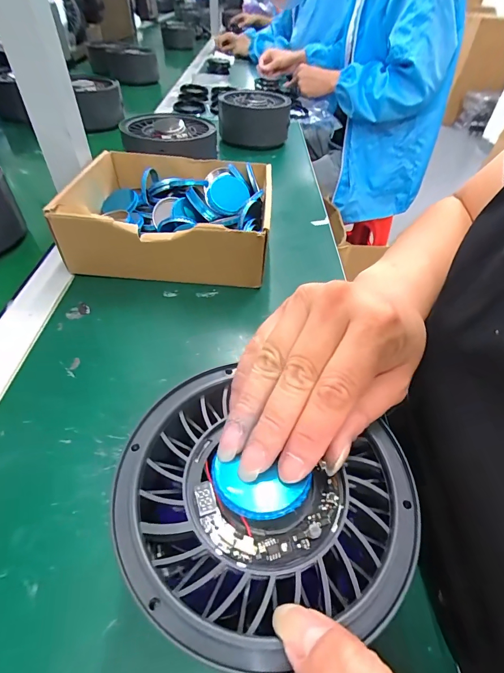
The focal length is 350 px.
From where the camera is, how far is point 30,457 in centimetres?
23.6

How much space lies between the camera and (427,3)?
823mm

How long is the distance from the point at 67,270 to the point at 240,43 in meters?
1.547

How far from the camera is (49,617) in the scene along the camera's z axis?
0.579 feet

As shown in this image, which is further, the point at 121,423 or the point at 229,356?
the point at 229,356

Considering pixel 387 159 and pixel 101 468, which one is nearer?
pixel 101 468

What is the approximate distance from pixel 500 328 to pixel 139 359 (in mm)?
258

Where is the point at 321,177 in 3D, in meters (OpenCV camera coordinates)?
(0.231, -0.531, 1.178)

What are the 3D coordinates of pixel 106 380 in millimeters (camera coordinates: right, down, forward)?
(-118, 36, 286)

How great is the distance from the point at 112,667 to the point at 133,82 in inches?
50.60

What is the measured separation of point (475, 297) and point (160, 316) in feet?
0.855

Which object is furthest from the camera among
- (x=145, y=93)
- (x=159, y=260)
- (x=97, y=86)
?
(x=145, y=93)

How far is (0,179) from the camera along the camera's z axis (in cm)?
39.4

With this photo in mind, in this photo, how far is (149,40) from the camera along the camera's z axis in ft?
6.140

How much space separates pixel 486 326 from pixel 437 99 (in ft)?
3.650

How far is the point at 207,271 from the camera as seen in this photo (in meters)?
0.362

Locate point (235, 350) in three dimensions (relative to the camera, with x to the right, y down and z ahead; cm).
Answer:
(-1.5, 1.3, 31.2)

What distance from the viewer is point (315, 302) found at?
0.174 meters

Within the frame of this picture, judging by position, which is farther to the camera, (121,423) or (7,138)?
(7,138)

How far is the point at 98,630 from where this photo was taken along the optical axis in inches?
6.85

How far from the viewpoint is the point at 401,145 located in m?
1.088

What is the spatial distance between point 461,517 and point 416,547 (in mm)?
33

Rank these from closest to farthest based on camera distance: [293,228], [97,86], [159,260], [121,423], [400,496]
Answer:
[400,496], [121,423], [159,260], [293,228], [97,86]
